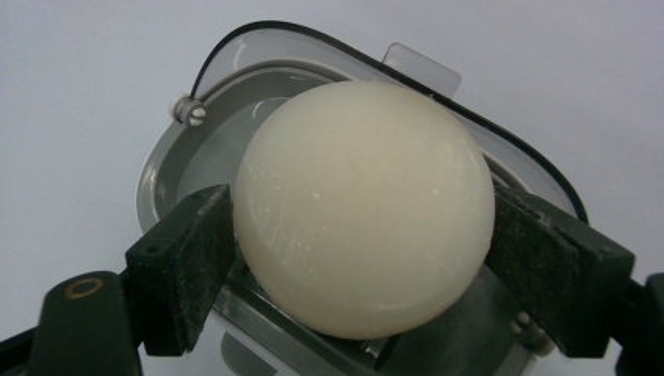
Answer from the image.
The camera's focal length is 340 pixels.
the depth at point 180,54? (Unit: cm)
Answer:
17.1 cm
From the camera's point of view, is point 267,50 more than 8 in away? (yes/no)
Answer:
No
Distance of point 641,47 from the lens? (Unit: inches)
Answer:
5.6 in
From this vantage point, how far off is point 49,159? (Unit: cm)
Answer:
17.0 cm
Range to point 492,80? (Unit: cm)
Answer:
14.8 cm
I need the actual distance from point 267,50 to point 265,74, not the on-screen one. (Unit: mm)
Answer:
9 mm
